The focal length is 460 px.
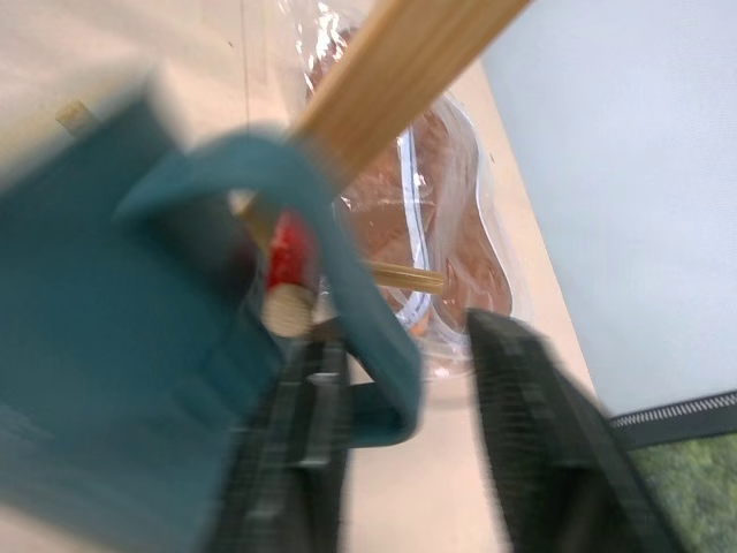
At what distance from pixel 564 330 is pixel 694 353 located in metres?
0.151

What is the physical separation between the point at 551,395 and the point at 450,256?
21.7 centimetres

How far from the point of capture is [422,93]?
8.8 cm

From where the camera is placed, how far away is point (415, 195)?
0.921 ft

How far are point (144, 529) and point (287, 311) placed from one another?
0.058 m

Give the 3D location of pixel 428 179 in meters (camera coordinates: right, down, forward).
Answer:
(0.043, -0.062, 0.292)

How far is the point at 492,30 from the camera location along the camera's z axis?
0.255 ft

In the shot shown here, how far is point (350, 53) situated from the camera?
8.6 centimetres

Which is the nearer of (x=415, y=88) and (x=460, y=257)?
(x=415, y=88)

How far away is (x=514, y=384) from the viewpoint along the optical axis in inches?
2.87

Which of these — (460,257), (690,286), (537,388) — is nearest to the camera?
(537,388)

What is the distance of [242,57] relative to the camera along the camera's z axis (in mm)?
336

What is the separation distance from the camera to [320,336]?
0.278 feet

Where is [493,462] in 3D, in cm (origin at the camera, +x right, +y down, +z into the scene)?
(2.4, 3.4, 8.3)

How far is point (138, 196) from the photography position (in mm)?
78

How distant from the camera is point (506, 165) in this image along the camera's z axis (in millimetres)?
599

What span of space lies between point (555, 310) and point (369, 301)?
1.586ft

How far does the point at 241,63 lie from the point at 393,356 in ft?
1.021

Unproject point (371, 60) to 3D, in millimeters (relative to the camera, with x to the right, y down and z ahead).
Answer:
(2, -41, 85)

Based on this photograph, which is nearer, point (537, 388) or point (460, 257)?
point (537, 388)

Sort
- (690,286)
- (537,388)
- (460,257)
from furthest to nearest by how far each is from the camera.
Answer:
1. (690,286)
2. (460,257)
3. (537,388)
